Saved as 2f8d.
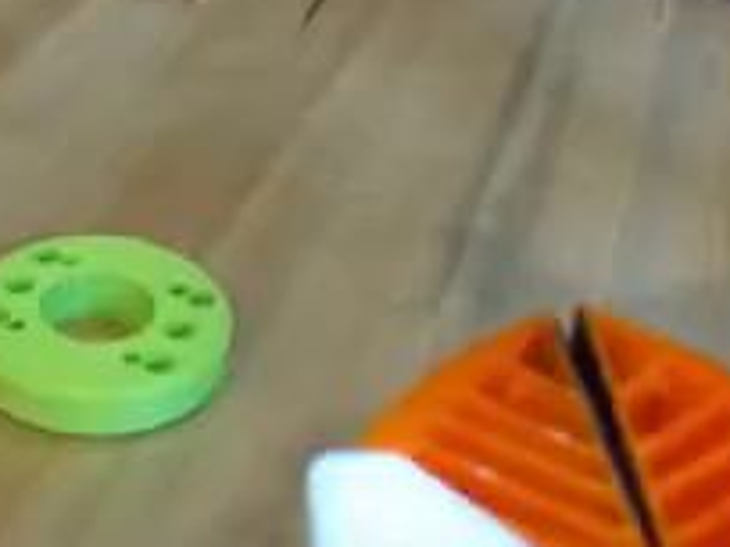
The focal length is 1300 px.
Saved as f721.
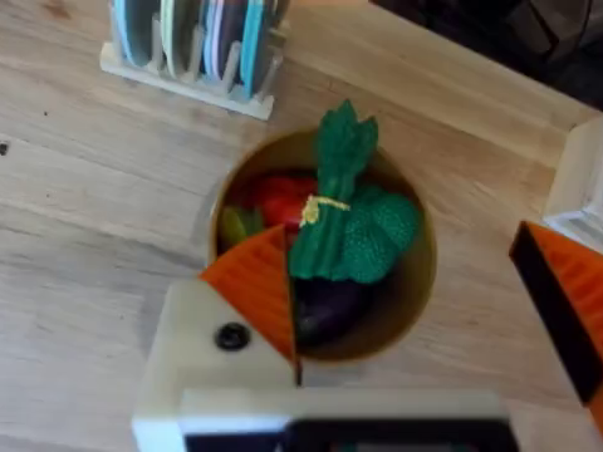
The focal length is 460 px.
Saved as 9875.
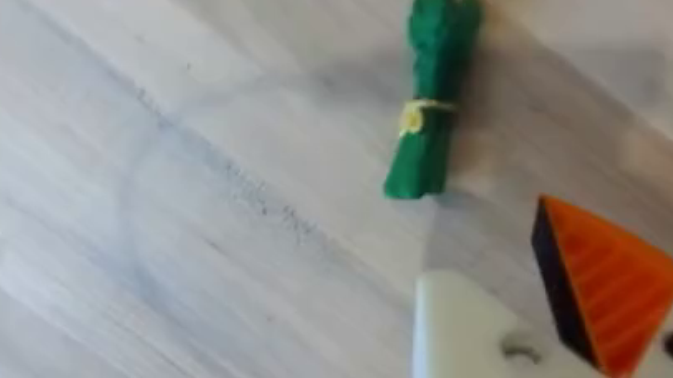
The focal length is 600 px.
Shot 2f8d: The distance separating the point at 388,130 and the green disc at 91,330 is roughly two hundred three millimetres.
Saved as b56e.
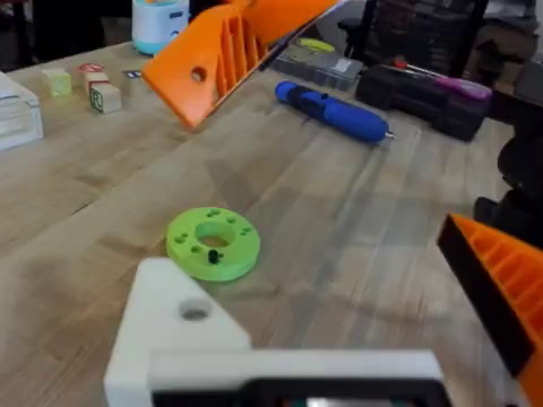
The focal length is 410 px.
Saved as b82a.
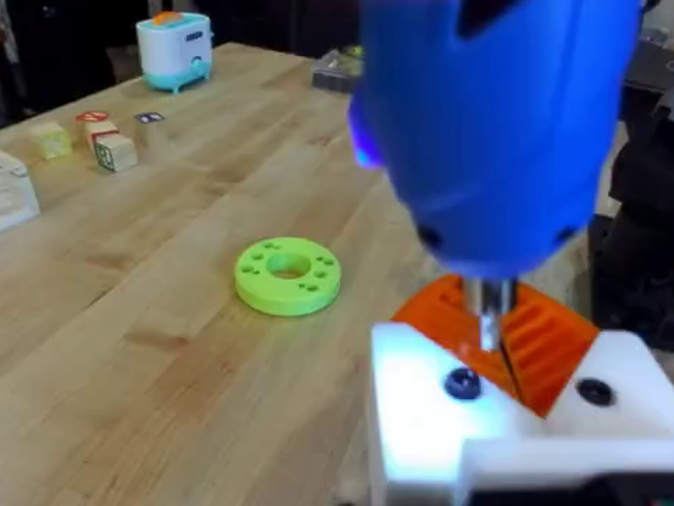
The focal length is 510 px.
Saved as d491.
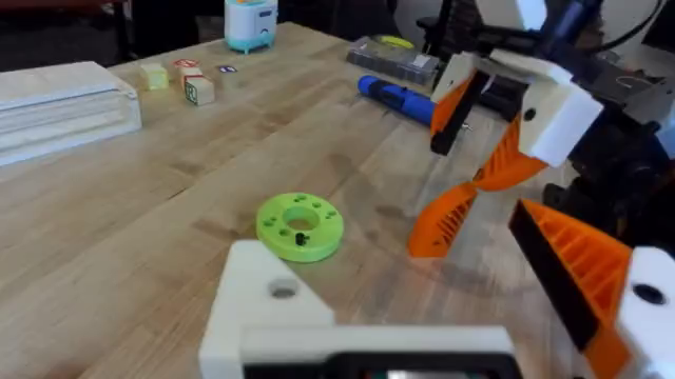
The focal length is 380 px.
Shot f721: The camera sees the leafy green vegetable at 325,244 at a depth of two hundred seventy millimetres.
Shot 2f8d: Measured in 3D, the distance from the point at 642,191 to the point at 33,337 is two hundred eighty-eight millimetres.
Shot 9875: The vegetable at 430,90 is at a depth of two hundred eighty-eight millimetres.
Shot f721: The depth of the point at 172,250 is three hundred twenty-eight millimetres.
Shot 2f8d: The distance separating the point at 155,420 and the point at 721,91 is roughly three hundred eighty-six millimetres.
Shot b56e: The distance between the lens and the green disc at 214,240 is four hundred two millimetres.
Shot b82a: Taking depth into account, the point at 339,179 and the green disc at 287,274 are one hundred ninety-six millimetres apart.
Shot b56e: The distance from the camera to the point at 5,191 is four hundred millimetres.
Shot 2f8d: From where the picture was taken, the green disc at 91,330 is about four hundred thirty-eight millimetres away.
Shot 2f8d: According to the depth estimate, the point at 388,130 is five hundred ninety-one millimetres from the camera.
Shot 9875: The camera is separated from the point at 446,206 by three hundred ten millimetres.
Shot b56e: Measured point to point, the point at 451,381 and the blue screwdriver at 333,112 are four hundred forty-five millimetres apart.
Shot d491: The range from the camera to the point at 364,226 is four hundred twenty-seven millimetres.
